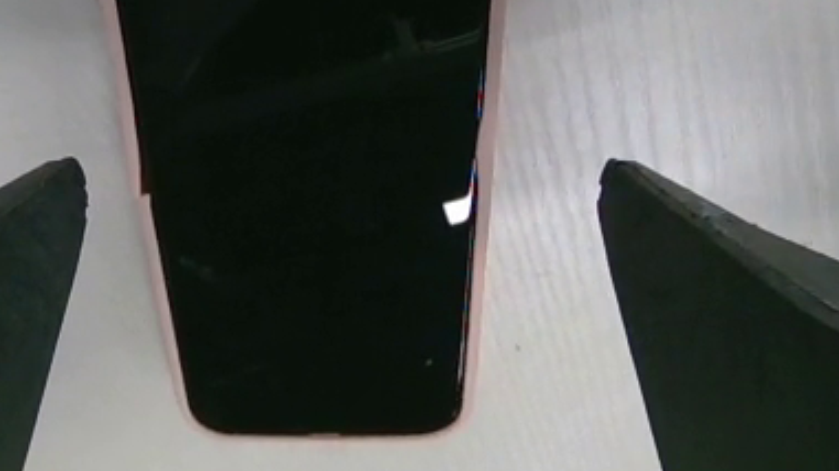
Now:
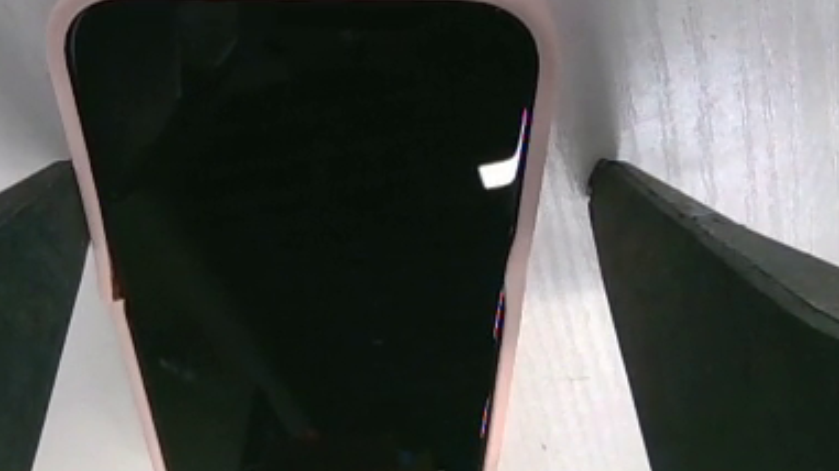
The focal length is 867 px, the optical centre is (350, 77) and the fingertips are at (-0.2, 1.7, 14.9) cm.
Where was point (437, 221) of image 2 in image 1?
[412, 110]
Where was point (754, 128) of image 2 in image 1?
[677, 25]
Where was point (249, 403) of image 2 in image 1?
[257, 301]
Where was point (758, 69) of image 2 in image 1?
out of view
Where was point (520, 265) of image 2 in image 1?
[487, 157]
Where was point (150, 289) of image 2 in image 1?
[175, 185]
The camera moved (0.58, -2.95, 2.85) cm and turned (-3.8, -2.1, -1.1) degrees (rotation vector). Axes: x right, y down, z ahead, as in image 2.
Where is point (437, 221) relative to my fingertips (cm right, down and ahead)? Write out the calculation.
In image 1: (412, 110)
Lens distortion: small
Corrected for the turn = (412, 110) rotated by (3.8, 2.1, 1.1) degrees = (444, 54)
Shift in y = 54 - 221 = -167 px
Pixels from centre = 54 - 77 = -23 px
Depth = (focal length * move down - pixels from centre * move ahead) / shift = (867 * (-2.95) - (-23) * 2.85) / (-167) = (-2557.65 - (-65.55)) / (-167) = -2492.1 / (-167) = 14.9 cm
Right of the camera = (x - centre x) * depth / focal length = (437 - 350) * 14.9 / 867 = 1.5 cm
Down from the camera = (y - centre y) * depth / focal length = (221 - 77) * 14.9 / 867 = 2.5 cm
From the fingertips = (right, down, depth) - fingertips = (1.5, 2.5, 14.9) - (-0.2, 1.7, 14.9) = (1.7, 0.8, 0.0) cm
Between the fingers? yes
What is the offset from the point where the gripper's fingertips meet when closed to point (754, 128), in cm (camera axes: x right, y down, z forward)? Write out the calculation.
In image 1: (677, 25)
Lens distortion: small
Corrected for the turn = (677, 25) rotated by (3.8, 2.1, 1.1) degrees = (717, -27)
Shift in y = -27 - 128 = -155 px
Pixels from centre = -27 - 77 = -104 px
Depth = (focal length * move down - pixels from centre * move ahead) / shift = (867 * (-2.95) - (-104) * 2.85) / (-155) = (-2557.65 - (-296.4)) / (-155) = -2261.25 / (-155) = 14.6 cm
Right of the camera = (x - centre x) * depth / focal length = (754 - 350) * 14.6 / 867 = 6.8 cm
Down from the camera = (y - centre y) * depth / focal length = (128 - 77) * 14.6 / 867 = 0.9 cm
From the fingertips = (right, down, depth) - fingertips = (6.8, 0.9, 14.6) - (-0.2, 1.7, 14.9) = (7.0, -0.8, -0.3) cm
Between the fingers? no
